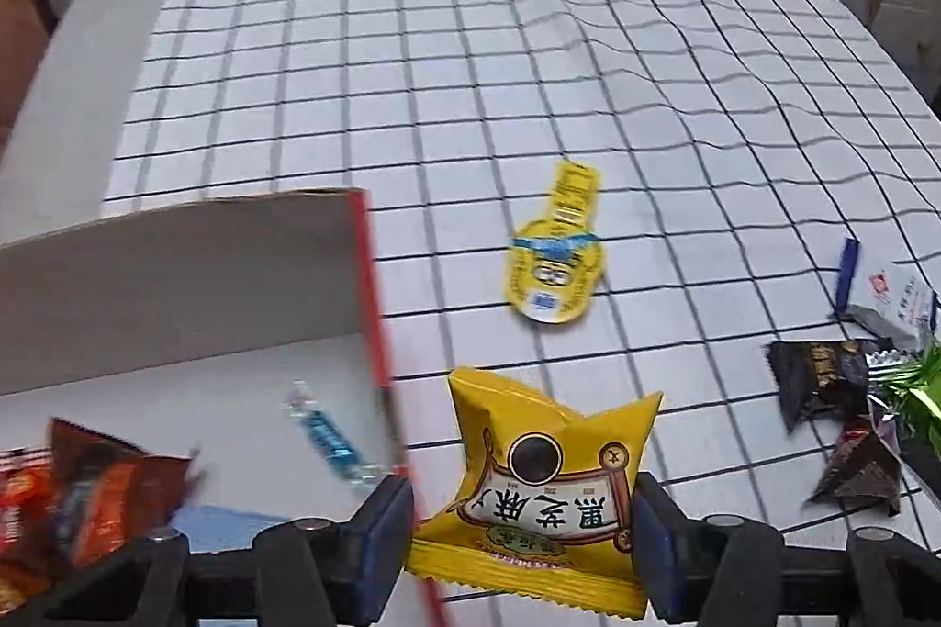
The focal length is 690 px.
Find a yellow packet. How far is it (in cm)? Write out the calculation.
Location: (537, 520)
Edges: (525, 594), (550, 399)
Span in the image = sqrt((550 - 525)^2 + (594 - 399)^2) = 197 px
Actual span ≈ 4.1 cm
Distance from the camera = focal length * actual span / span in the image = 690 * 4.1 / 197 = 14.4 cm
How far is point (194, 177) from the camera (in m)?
0.401
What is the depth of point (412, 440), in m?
0.324
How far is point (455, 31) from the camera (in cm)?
50.5
